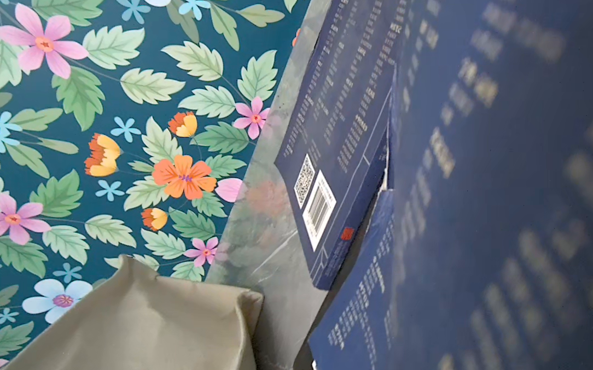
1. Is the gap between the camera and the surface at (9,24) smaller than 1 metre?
Yes.
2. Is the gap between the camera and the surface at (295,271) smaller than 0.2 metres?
No.
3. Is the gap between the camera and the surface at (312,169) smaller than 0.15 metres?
No.
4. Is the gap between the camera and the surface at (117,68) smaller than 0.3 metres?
No.
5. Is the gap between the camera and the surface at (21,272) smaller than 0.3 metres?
No.
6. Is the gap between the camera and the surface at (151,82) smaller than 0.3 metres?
No.
